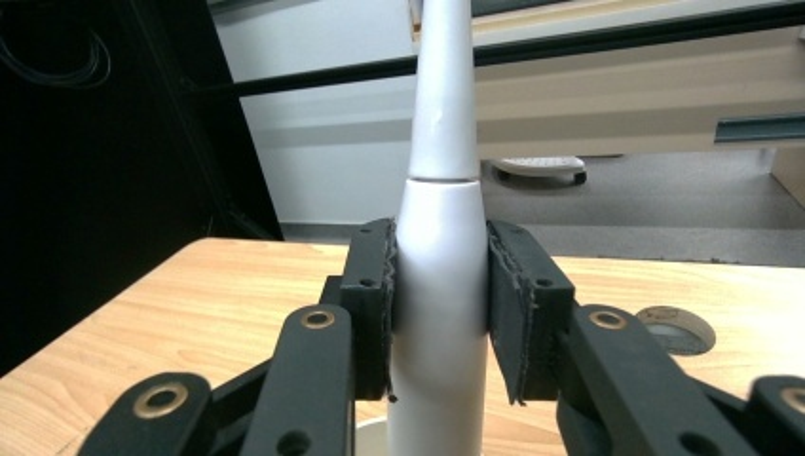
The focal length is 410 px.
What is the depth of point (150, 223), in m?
1.356
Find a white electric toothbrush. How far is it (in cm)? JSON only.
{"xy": [439, 306], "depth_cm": 9.1}
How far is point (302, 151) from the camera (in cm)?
156.1
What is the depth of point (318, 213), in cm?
169.1
